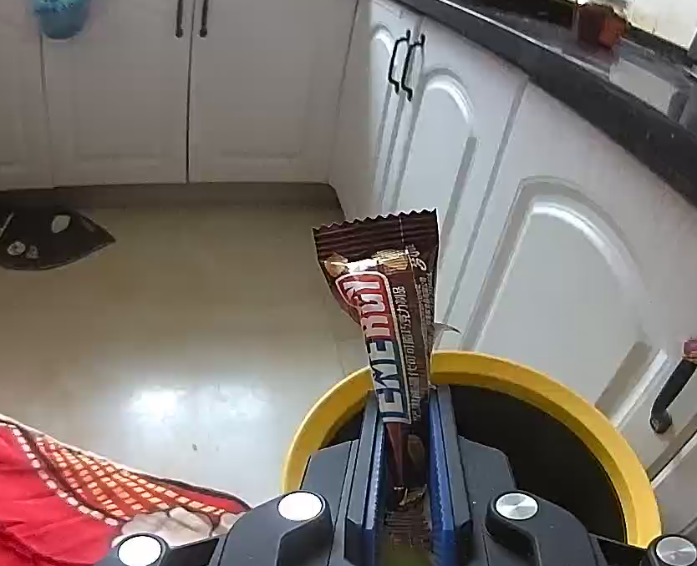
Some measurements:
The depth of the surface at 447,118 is 743 millimeters.
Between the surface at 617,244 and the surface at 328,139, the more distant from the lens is the surface at 328,139.
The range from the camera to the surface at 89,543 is 199 millimeters.
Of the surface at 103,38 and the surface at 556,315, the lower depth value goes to the surface at 556,315.
